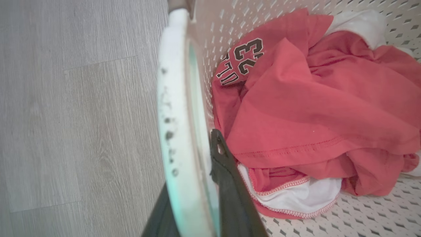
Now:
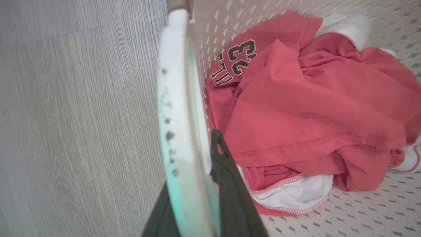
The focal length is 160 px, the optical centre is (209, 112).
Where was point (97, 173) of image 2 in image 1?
[129, 150]
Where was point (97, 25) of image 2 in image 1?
[135, 54]
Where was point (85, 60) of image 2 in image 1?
[126, 75]
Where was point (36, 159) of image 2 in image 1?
[88, 141]
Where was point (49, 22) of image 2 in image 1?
[103, 52]
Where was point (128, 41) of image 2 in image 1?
[154, 64]
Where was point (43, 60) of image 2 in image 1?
[99, 75]
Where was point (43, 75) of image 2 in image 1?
[98, 85]
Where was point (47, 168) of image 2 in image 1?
[95, 147]
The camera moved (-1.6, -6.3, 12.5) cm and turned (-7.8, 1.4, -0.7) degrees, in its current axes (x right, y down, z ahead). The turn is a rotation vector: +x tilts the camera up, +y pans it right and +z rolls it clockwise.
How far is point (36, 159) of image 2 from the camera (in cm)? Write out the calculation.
Same point in image 1: (88, 141)
Lens distortion: too large to triangulate
Depth ≈ 24.4 cm
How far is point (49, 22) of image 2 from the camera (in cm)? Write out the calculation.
Same point in image 1: (103, 52)
Lens distortion: too large to triangulate
Depth ≈ 24.2 cm
